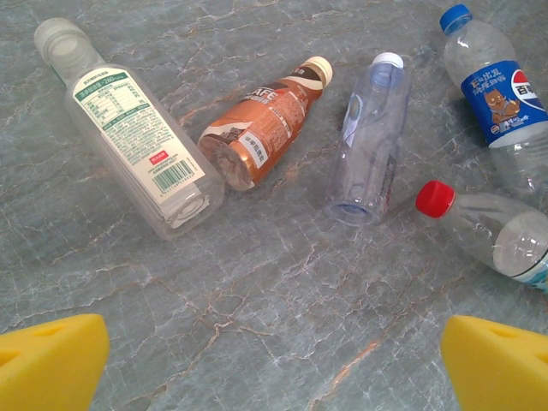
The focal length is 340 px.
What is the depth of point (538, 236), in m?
0.282
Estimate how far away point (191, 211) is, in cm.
24.3
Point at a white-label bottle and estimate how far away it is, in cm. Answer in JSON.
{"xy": [174, 186], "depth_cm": 22.4}
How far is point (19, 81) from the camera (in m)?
0.300
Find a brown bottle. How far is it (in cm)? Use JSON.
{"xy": [246, 141], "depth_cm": 25.0}
